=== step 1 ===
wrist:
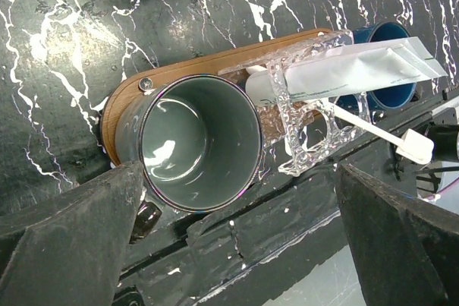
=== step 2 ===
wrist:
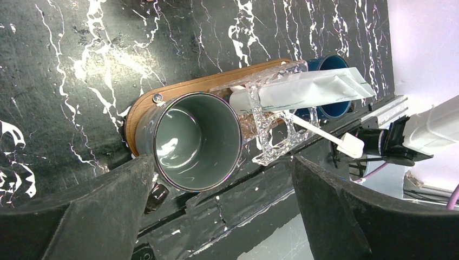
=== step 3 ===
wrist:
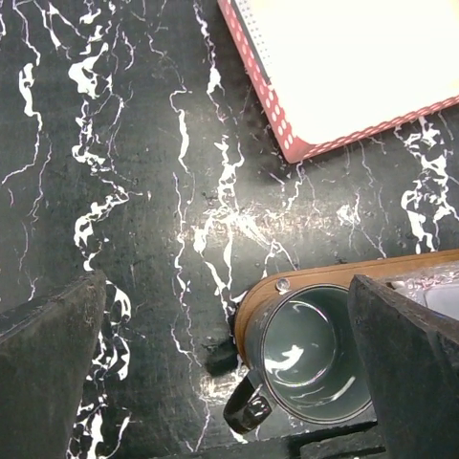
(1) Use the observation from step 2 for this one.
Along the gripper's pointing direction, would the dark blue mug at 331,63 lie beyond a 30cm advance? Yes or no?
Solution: No
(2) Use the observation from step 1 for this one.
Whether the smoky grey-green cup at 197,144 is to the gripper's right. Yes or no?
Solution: No
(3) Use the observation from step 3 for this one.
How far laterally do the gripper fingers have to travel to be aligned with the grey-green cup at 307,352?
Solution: 6.7cm to the right
